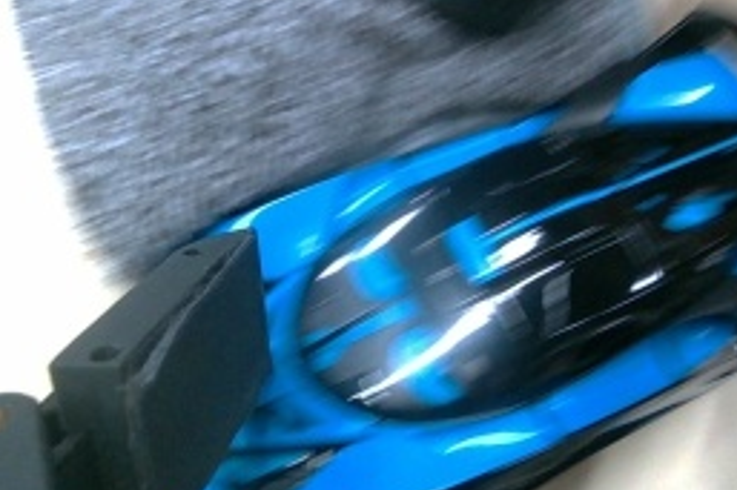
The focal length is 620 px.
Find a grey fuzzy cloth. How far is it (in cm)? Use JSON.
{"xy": [248, 64], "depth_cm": 13.9}
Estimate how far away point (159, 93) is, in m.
0.135
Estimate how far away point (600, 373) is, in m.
0.101
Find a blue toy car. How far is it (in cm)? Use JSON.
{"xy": [506, 273], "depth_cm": 10.2}
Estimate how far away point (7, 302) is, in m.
0.129
